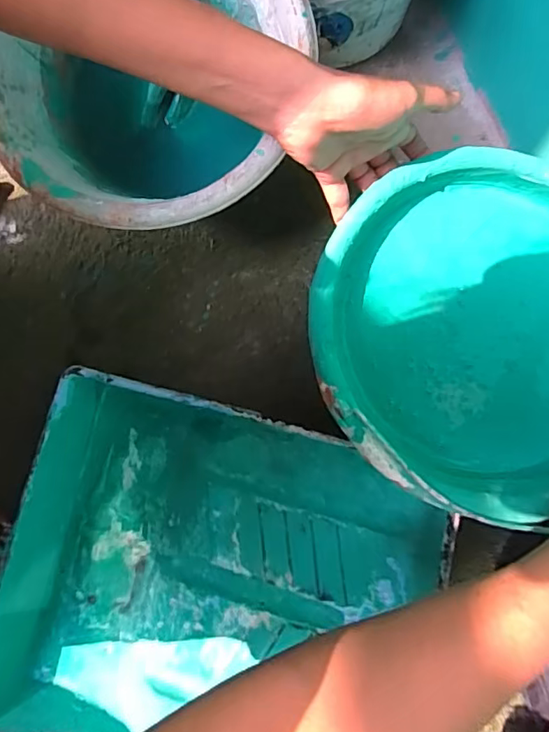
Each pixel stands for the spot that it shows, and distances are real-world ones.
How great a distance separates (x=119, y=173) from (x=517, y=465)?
15.71 inches

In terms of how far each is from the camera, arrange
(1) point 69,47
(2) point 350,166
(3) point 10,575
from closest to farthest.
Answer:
(1) point 69,47, (2) point 350,166, (3) point 10,575

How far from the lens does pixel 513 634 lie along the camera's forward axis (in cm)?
28.2

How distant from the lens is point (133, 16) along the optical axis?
0.236m

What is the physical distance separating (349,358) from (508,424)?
4.83 inches

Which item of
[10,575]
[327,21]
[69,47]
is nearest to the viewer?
[69,47]

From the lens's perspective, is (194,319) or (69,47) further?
(194,319)

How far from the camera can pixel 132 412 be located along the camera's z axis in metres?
0.512

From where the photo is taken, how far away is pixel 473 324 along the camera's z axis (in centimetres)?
39.7

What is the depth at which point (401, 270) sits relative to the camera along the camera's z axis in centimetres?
39.4

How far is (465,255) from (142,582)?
0.398 m

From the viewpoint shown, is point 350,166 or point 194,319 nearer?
point 350,166

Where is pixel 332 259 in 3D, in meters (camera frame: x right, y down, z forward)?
(0.041, -0.081, 0.359)

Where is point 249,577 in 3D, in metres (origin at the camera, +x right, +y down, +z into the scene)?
(-0.021, 0.161, 0.506)

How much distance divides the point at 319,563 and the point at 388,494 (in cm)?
8.1

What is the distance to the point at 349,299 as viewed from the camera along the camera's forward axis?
39.6 centimetres

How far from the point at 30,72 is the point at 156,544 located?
0.421 meters

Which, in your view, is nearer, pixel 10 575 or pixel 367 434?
pixel 367 434

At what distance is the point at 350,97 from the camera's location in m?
0.262

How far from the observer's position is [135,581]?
0.531 m

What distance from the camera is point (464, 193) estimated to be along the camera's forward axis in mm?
381

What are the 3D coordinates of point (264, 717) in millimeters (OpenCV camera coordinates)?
(-4, 146, 287)

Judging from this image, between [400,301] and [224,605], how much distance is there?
301mm
